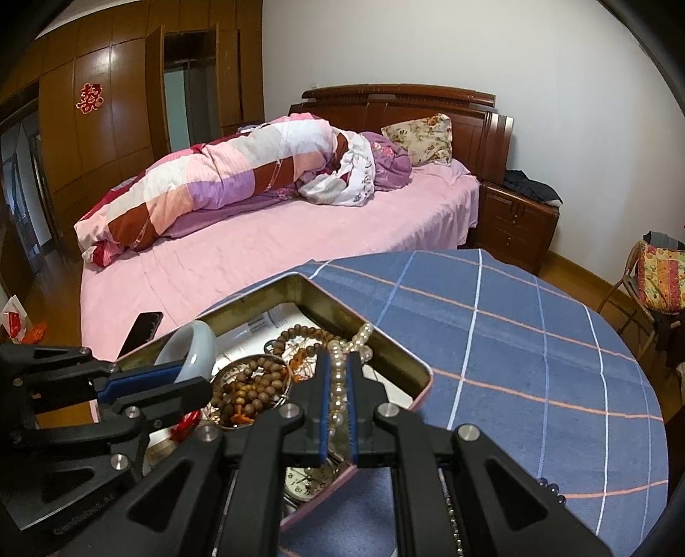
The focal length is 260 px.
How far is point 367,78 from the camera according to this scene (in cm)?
165.9

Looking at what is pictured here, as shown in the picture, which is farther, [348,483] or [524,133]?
[524,133]

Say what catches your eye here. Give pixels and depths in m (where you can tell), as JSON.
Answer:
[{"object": "pearl necklace", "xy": [343, 356]}, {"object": "blue checked desk", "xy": [514, 343], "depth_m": 0.216}]

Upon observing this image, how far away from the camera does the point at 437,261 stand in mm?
319

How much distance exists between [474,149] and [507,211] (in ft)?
1.48

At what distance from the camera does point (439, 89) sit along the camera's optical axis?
130.3cm

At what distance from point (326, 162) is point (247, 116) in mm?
2314

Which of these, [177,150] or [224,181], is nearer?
[224,181]

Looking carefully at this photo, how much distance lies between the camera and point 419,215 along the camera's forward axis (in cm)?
87.4

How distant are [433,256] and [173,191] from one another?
30.60 inches

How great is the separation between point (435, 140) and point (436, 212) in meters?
0.78

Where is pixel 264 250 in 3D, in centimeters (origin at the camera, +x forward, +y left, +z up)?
(65.2, 17.9, 10.9)

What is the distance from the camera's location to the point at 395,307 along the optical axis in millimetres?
262

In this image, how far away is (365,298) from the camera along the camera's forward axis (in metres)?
0.27

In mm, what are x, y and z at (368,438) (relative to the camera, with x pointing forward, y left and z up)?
(70, -10, -44)

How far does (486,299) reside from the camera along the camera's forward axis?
264 mm

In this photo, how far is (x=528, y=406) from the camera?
6.43 inches

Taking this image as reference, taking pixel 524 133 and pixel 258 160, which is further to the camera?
pixel 524 133
